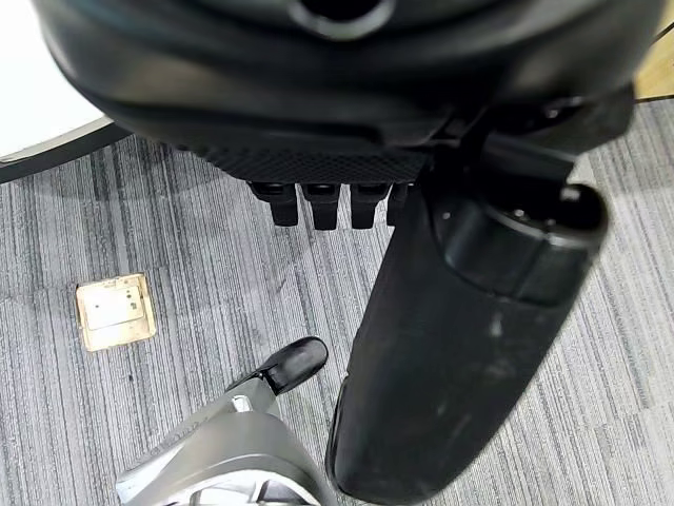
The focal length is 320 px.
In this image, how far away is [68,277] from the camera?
1.940 ft

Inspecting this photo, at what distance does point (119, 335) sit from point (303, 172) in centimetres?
66.6

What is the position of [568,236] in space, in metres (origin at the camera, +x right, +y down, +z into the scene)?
(0.032, -0.004, 0.048)

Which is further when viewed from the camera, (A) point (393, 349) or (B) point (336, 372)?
(B) point (336, 372)

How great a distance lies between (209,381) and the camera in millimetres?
589

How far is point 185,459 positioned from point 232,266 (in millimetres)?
443

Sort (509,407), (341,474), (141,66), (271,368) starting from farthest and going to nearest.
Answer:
(271,368), (341,474), (509,407), (141,66)

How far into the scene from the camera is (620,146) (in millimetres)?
757

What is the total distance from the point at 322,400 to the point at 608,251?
0.692m

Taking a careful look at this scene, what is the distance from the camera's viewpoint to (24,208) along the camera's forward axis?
0.603 metres

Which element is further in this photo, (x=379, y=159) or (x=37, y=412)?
(x=37, y=412)

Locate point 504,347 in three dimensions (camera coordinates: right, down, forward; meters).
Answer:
(0.028, 0.015, 0.058)

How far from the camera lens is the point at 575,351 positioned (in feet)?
2.198

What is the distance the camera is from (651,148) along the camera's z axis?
0.766 metres

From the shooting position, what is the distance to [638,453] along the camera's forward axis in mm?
649

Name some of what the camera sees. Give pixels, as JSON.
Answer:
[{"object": "floor outlet plate", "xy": [114, 311]}]

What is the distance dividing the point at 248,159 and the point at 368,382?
0.058m

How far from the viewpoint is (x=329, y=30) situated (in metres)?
0.040
